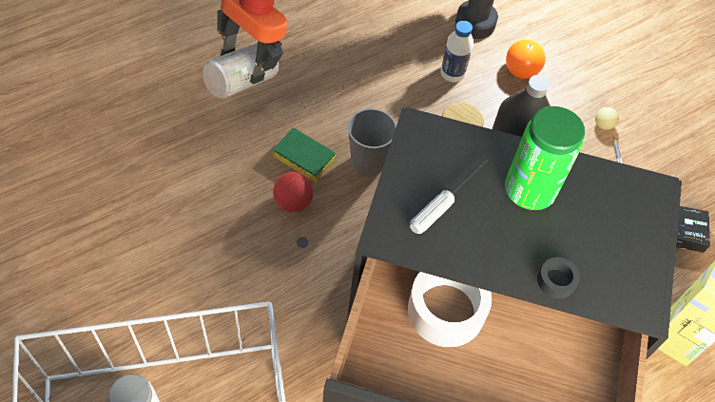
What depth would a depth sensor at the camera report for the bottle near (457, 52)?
1.54m.
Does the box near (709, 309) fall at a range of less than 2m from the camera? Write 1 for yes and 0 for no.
1
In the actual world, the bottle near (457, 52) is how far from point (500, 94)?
0.13m.
